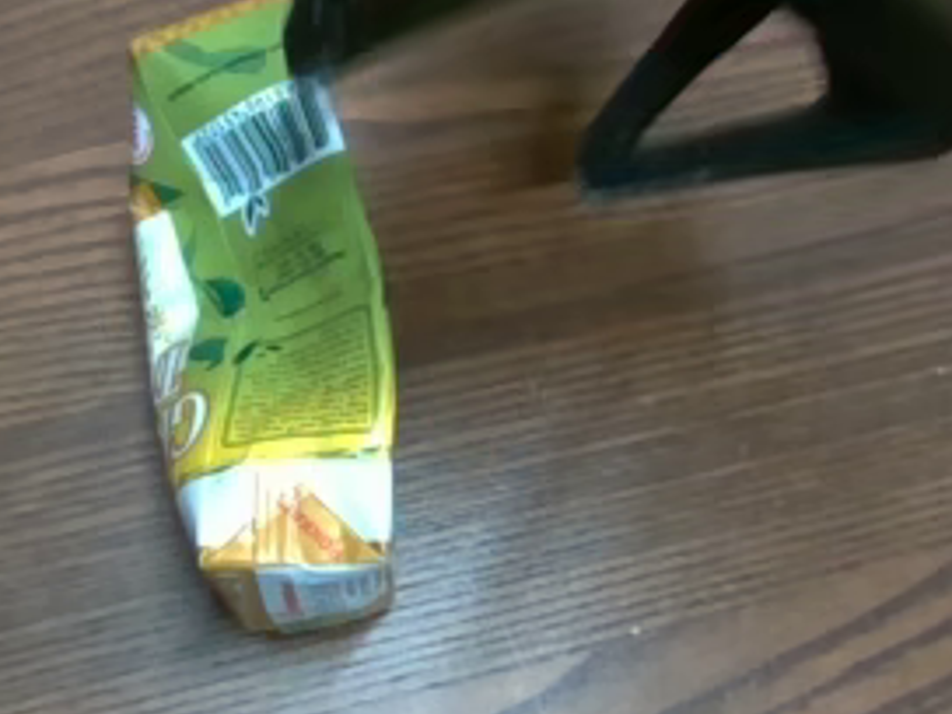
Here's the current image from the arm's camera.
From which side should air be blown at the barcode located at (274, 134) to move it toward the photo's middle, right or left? left
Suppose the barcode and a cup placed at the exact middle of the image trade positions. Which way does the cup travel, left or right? left
